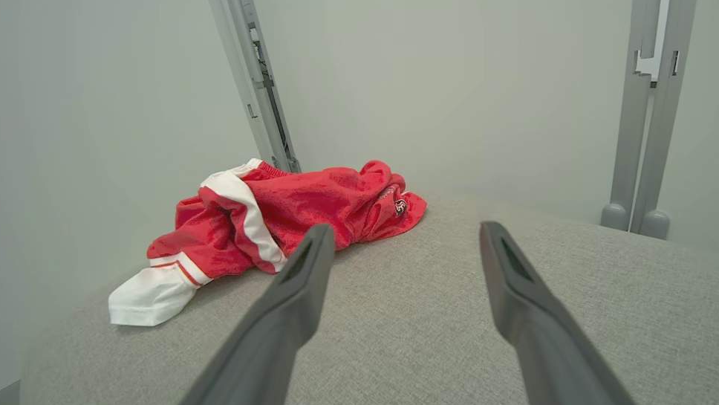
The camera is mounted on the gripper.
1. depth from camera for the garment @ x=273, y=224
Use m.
about 0.395 m
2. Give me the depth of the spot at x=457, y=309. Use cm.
about 29.4 cm
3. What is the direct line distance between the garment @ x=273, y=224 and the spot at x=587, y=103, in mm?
about 566 mm
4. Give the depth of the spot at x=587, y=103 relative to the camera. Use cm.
about 60.7 cm
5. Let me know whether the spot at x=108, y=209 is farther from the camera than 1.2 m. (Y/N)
N
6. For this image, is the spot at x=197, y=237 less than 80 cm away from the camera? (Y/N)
Y
